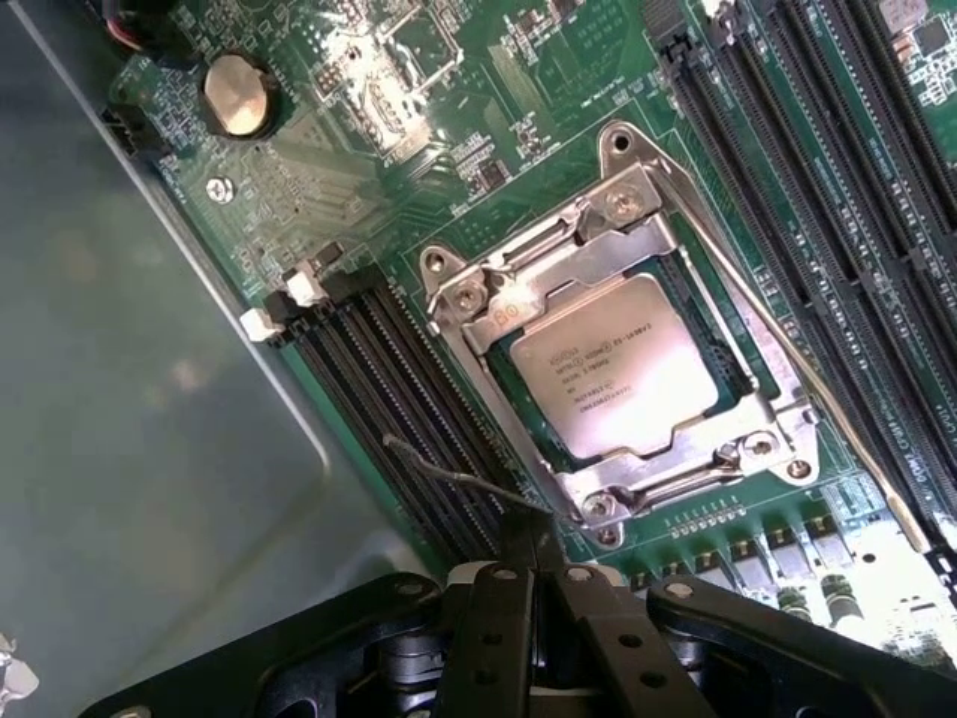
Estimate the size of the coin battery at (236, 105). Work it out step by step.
True size ≈ 2.0 cm
Edges: (236, 54), (236, 136)
Apparent size = 136 - 54 = 82 px
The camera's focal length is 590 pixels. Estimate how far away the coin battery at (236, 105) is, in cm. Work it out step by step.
Distance = focal length * true size / apparent size = 590 * 2.0 / 82 = 14.4 cm
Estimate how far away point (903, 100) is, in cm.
11.6
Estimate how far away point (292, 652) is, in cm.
8.4
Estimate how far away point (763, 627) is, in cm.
9.0
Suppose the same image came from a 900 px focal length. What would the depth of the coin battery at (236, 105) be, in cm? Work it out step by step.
Distance = focal length * true size / apparent size = 900 * 2.0 / 82 = 22.0 cm
